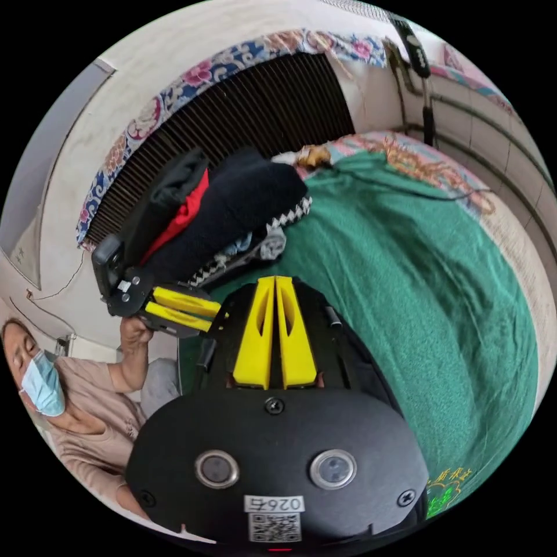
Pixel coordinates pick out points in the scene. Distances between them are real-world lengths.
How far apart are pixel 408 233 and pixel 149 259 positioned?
458 millimetres

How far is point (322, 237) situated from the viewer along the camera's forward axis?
1.041 feet

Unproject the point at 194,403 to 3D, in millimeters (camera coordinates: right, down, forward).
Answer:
(-29, 42, 44)

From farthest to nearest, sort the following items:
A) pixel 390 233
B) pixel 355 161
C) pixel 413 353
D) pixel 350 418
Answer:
1. pixel 355 161
2. pixel 390 233
3. pixel 413 353
4. pixel 350 418

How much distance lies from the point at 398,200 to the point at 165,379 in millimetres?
694

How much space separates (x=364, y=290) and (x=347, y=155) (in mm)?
436

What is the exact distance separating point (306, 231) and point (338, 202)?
0.355ft

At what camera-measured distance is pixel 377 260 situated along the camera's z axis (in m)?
0.250

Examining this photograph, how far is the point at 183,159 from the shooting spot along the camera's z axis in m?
0.224

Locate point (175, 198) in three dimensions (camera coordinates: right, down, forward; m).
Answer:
(-0.128, -0.108, 0.164)

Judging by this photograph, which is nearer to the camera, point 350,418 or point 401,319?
point 350,418

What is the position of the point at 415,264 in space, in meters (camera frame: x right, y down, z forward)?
(0.227, -0.032, 0.213)

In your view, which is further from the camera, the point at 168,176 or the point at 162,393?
the point at 162,393

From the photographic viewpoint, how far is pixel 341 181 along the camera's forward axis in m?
0.357

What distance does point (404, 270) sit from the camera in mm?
219

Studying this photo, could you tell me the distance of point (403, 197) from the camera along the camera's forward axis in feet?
0.809

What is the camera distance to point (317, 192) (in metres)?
0.383

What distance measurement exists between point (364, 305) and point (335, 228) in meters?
0.169

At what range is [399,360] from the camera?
0.566ft

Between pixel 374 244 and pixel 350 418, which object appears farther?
pixel 374 244

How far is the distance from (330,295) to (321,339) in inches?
7.89

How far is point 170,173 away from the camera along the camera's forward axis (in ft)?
0.609

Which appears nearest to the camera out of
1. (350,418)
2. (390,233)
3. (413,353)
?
(350,418)
